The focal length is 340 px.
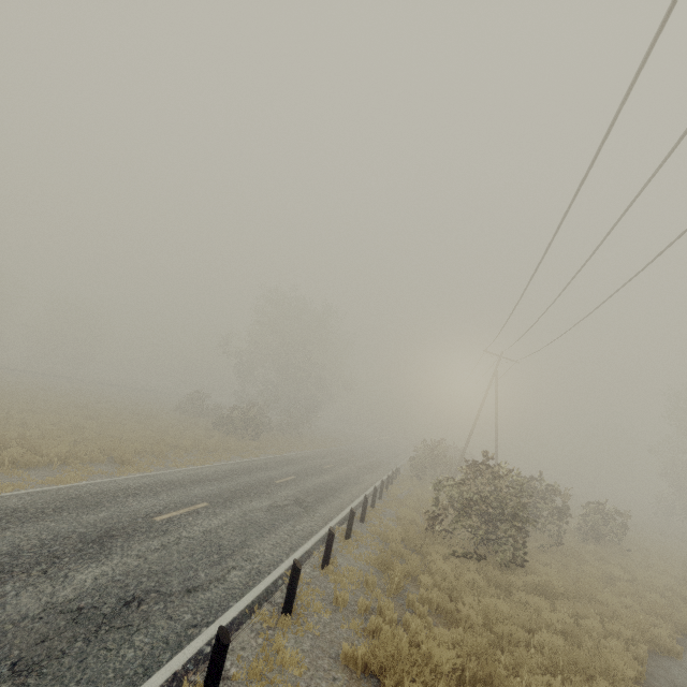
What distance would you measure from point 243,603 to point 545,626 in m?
7.55

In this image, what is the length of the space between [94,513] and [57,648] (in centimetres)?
476

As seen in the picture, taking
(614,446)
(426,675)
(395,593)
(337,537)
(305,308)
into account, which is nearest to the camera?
(426,675)

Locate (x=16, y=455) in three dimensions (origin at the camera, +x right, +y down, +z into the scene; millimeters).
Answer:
(-10727, 3681, 11273)

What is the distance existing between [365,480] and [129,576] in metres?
17.3

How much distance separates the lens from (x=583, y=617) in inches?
371

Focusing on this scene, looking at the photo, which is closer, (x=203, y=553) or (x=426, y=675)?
(x=426, y=675)

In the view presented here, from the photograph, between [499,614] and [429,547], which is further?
[429,547]

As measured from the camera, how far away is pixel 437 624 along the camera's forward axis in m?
7.88

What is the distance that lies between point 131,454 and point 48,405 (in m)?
12.3

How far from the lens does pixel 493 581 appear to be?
10367 mm

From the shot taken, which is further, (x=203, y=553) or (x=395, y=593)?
(x=395, y=593)

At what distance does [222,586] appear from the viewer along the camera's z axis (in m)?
6.92

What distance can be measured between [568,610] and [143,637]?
10695 millimetres

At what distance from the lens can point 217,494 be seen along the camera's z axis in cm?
1234

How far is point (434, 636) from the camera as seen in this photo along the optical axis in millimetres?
7152

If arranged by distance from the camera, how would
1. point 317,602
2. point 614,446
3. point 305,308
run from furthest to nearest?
1. point 614,446
2. point 305,308
3. point 317,602

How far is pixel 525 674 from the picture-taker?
6.54 m

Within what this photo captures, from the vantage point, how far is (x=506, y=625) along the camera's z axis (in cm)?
787

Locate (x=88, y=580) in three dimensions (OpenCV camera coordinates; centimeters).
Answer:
(-449, 417, 605)

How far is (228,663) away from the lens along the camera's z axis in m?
5.25
